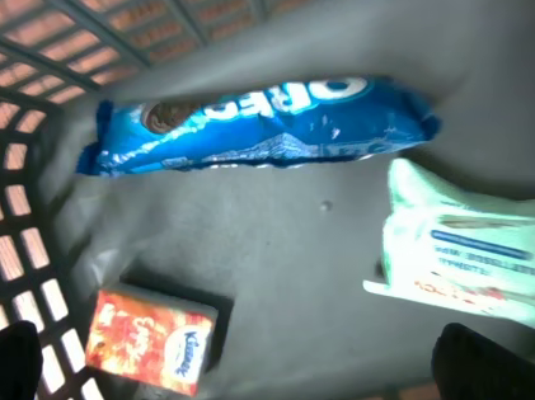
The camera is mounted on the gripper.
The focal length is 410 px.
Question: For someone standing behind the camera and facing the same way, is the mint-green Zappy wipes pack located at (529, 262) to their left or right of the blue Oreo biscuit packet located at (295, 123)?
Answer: Right

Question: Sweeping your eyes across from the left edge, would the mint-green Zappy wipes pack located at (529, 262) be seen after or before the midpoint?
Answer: After

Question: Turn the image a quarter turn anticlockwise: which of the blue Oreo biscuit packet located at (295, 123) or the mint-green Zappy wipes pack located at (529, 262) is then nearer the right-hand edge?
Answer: The mint-green Zappy wipes pack

